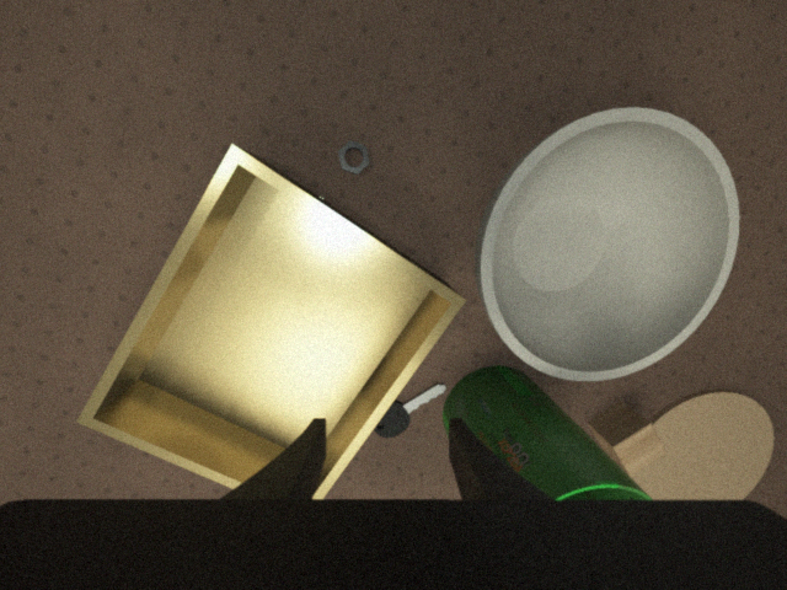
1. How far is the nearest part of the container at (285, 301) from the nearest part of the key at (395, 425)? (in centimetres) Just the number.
0.9
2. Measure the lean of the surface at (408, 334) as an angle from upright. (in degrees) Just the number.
0
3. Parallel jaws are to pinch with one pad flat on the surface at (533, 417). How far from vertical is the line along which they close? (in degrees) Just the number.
90
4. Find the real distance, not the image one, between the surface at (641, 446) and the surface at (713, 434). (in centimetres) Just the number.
7.4
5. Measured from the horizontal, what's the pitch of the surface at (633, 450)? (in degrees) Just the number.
0
